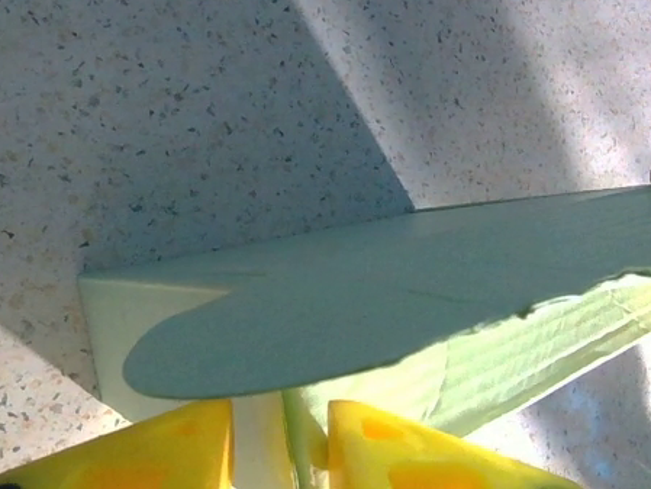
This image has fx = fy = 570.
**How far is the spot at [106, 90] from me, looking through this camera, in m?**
0.169 m, roughly.

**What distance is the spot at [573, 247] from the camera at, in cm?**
About 10.8 cm.

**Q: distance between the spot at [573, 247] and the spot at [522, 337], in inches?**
About 1.2 in.

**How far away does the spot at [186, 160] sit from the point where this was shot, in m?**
Depth: 0.187 m.

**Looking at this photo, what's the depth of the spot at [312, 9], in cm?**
Roughly 22.4 cm from the viewpoint.

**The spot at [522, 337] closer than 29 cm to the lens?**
yep

